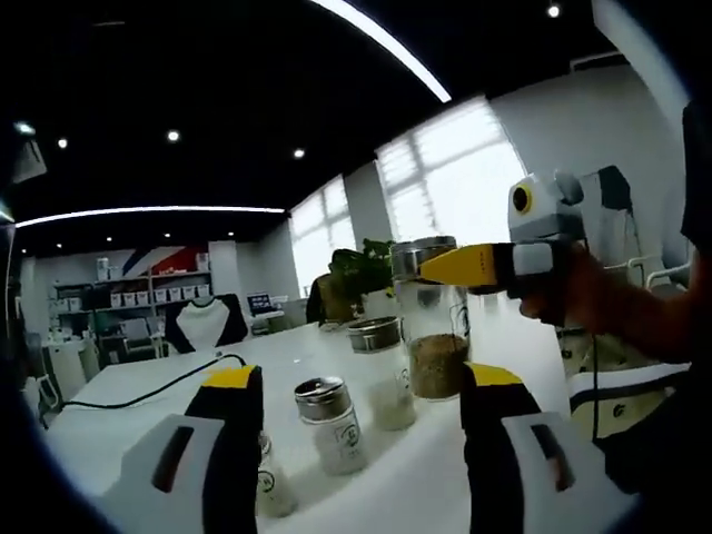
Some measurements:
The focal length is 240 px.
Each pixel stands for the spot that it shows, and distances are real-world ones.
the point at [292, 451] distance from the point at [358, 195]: 3.26 m
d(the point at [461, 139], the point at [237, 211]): 4.37 m
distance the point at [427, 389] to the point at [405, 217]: 2.76 m
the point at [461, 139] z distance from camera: 2.21 m
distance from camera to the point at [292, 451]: 0.19 m
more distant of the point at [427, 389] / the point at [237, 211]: the point at [237, 211]
